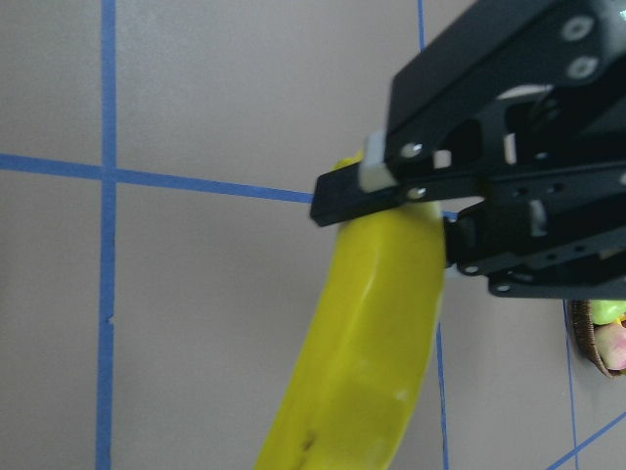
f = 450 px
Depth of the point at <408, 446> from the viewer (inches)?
20.1 in or so.

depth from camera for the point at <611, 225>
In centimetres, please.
It's 14.3 cm away.

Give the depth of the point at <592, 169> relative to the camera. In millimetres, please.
That's 127 mm.

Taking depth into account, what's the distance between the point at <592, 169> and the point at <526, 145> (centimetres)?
It's about 2.1 cm.

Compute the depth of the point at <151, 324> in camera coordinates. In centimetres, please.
Around 33.4 cm.

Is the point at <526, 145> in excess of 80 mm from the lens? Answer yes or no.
yes

